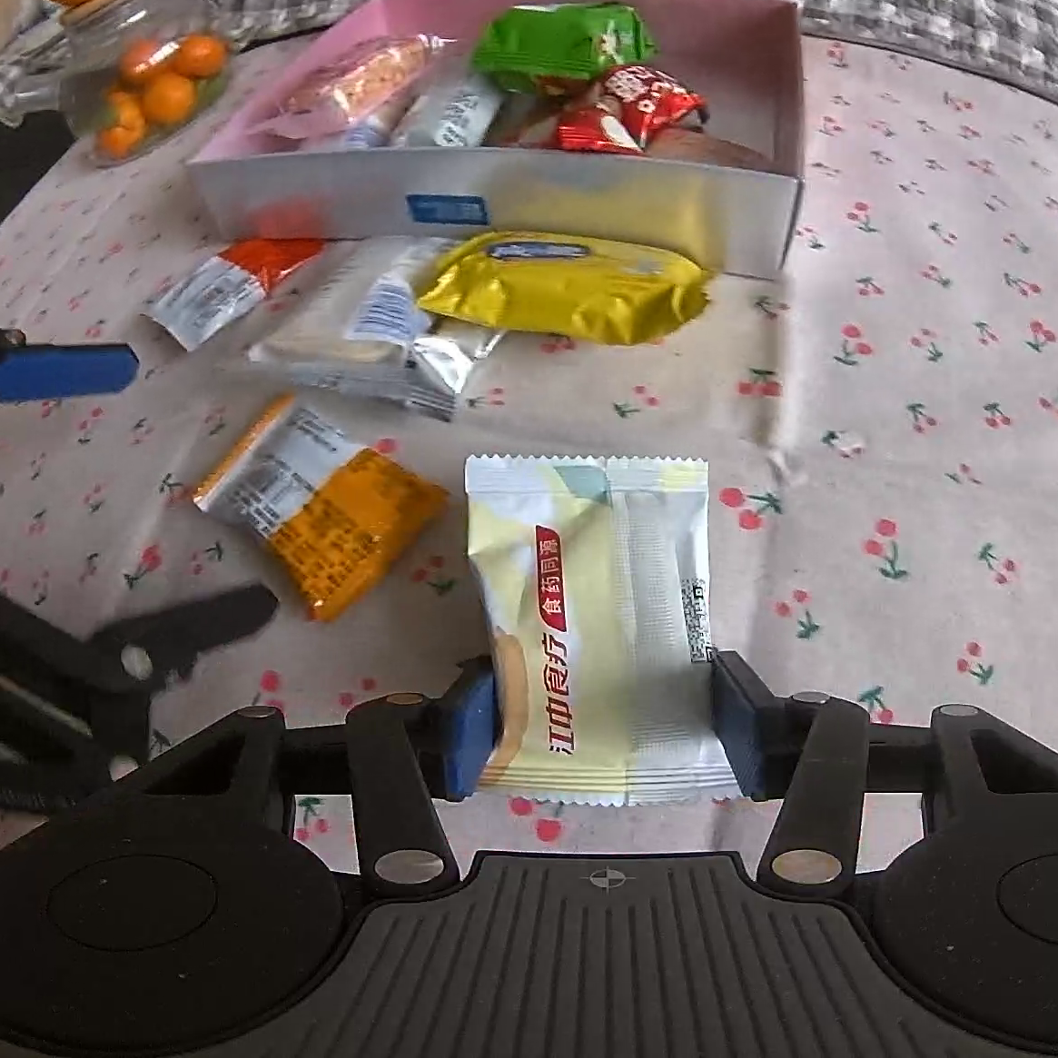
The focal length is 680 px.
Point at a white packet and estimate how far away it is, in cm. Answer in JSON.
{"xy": [363, 322], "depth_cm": 17.0}
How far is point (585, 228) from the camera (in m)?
0.225
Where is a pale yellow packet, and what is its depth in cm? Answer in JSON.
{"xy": [599, 604], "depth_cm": 13.8}
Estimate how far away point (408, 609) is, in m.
0.175
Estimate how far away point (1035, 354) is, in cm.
21.4
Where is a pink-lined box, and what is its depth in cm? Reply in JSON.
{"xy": [517, 186], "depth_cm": 21.3}
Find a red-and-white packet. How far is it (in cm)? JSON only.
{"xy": [227, 281], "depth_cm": 23.3}
